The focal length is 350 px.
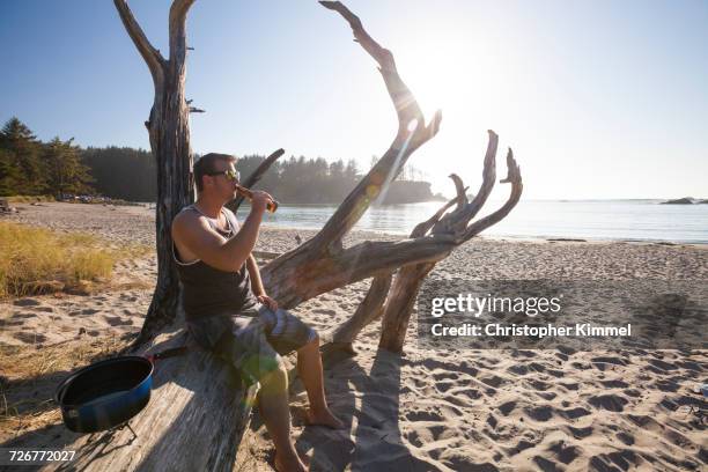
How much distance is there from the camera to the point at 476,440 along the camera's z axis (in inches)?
114

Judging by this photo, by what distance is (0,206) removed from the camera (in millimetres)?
22781

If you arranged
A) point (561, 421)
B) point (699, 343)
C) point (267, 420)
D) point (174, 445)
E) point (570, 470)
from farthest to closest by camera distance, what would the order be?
point (699, 343), point (561, 421), point (570, 470), point (267, 420), point (174, 445)

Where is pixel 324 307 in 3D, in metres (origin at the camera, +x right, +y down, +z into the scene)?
(-0.54, 1.29, 6.33)

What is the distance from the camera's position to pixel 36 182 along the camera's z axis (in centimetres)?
4516

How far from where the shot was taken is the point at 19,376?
125 inches

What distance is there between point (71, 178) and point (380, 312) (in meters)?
66.2

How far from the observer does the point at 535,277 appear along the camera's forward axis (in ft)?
32.7

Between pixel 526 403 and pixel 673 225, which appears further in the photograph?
pixel 673 225

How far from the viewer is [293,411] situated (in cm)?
311

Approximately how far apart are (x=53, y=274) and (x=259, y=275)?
5.27 m

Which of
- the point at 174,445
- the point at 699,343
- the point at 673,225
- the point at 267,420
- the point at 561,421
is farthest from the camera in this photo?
the point at 673,225

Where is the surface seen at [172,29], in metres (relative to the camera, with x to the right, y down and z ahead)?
(-1.94, -2.21, 3.73)

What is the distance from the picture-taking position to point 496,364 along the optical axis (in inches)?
171

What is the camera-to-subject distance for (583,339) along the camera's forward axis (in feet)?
17.2

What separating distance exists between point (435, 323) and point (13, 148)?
200ft

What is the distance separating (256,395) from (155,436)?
804mm

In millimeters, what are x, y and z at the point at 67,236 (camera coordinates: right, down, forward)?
(-8972, 18, 10906)

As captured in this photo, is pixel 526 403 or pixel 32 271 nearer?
pixel 526 403

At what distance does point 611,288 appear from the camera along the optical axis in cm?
848

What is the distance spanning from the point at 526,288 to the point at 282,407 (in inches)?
302

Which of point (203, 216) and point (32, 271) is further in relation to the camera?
point (32, 271)

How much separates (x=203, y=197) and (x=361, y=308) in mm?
2545
